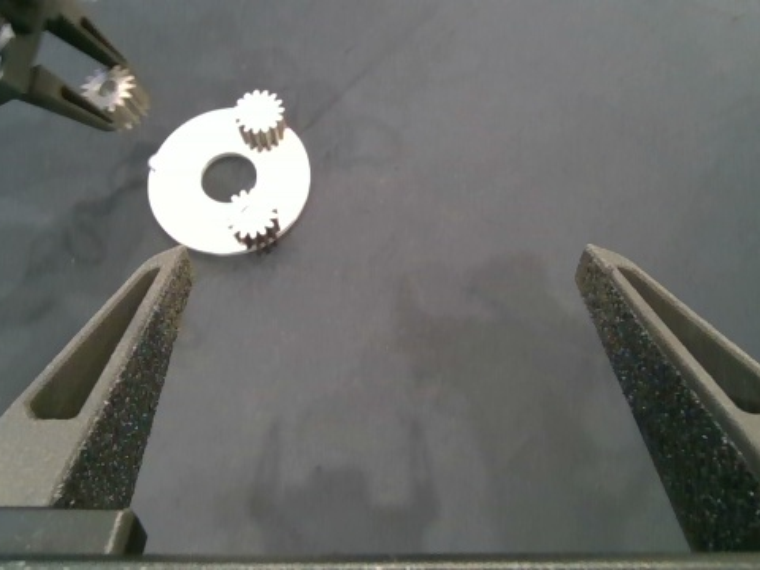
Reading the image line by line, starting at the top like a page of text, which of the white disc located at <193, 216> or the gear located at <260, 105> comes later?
the white disc
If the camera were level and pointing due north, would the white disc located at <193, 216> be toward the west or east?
west
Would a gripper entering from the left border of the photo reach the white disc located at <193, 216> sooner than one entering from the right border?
yes
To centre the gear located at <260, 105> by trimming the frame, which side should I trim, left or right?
right
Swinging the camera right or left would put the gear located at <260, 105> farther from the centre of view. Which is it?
right
